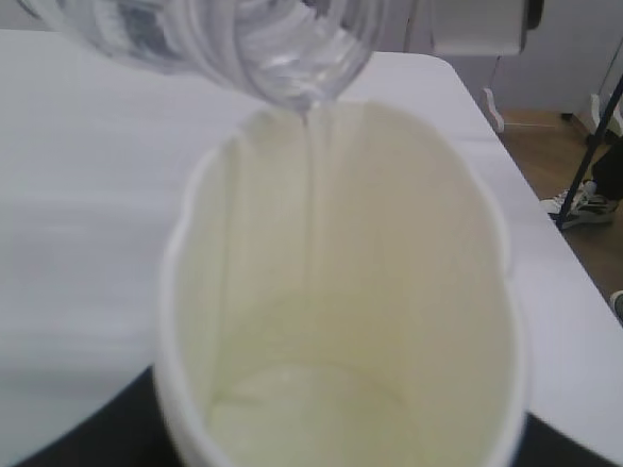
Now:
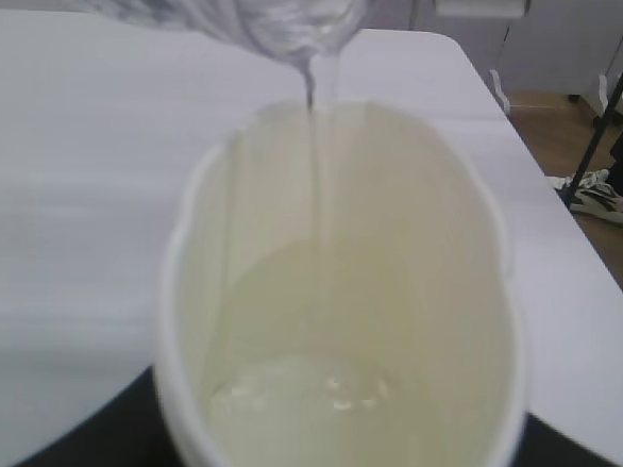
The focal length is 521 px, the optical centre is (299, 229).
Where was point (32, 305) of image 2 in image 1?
[31, 321]
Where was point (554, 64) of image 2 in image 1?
[547, 83]
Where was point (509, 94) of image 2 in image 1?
[503, 112]
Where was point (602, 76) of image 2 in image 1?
[594, 95]
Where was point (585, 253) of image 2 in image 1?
[574, 273]
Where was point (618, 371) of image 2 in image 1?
[606, 390]
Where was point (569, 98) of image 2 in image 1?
[562, 116]
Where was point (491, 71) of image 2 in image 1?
[485, 90]
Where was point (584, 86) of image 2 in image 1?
[576, 105]
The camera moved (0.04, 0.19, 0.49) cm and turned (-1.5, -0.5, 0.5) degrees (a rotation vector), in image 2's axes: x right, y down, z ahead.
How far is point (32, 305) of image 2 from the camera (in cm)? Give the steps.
Match in image 1: (31, 321)
Lens distortion: small
Without the rotation = (31, 321) rotated by (1.5, 0.5, -0.5) degrees = (39, 309)
Shift in x = 39 - 32 = 7 px, too small to triangulate
Estimated depth ~ 21.0 cm
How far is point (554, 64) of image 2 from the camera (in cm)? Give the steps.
Match in image 1: (547, 83)
Lens distortion: small
Without the rotation = (547, 83) rotated by (1.5, 0.5, -0.5) degrees = (553, 65)
Shift in x = 553 - 554 = -1 px, too small to triangulate
Estimated depth ~ 194.3 cm
